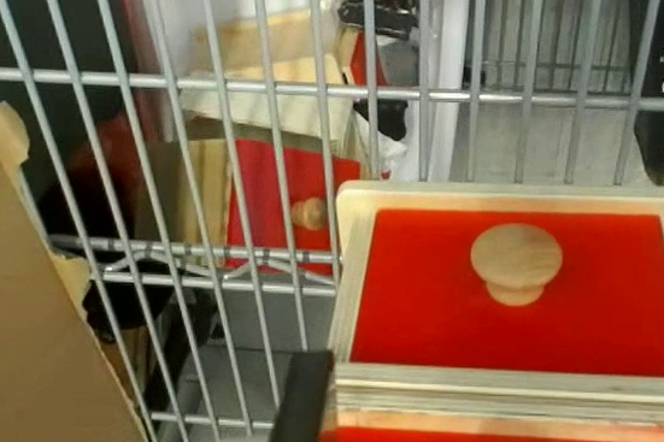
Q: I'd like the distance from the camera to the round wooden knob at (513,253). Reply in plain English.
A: The round wooden knob at (513,253) appears at a camera distance of 32.1 cm.
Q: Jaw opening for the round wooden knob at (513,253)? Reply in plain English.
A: The real width of the round wooden knob at (513,253) is roughly 3.1 cm.
